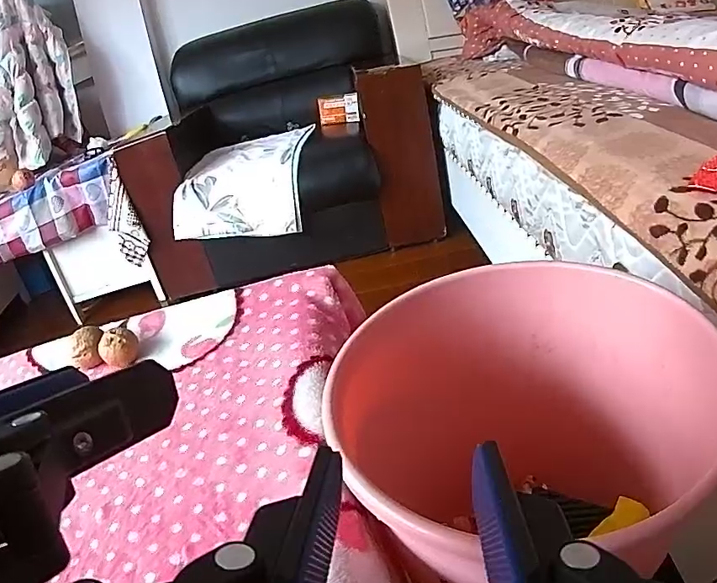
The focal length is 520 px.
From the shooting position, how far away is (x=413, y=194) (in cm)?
148.4

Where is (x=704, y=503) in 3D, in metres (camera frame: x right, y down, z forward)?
(0.137, 0.084, 0.160)

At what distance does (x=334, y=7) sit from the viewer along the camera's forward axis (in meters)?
1.759

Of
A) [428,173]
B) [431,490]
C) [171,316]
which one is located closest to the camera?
[431,490]

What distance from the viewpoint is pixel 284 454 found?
0.908 feet

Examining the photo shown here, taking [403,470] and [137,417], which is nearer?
[137,417]

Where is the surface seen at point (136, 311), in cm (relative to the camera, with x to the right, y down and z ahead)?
(-75.6, 5.9, 164.9)

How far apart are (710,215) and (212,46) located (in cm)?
185.2

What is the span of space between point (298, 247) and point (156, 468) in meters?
1.241

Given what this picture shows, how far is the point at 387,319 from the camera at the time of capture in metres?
0.325

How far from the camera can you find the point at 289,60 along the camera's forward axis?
1.753 m

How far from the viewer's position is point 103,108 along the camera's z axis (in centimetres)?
187.9

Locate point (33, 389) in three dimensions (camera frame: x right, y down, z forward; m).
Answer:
(-0.109, 0.030, 0.146)

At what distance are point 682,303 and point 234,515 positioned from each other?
28.4 centimetres

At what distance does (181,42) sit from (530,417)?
2.058 m

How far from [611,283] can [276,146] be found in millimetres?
1338

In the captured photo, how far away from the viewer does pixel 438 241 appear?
155.6 cm

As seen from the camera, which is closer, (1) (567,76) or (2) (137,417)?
(2) (137,417)

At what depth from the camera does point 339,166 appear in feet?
4.662

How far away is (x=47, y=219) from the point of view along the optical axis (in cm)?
144.3

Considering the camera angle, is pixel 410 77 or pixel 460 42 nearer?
pixel 410 77

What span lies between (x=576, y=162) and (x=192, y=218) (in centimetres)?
111.7

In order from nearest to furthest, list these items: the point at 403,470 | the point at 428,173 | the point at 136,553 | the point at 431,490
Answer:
the point at 136,553 → the point at 403,470 → the point at 431,490 → the point at 428,173
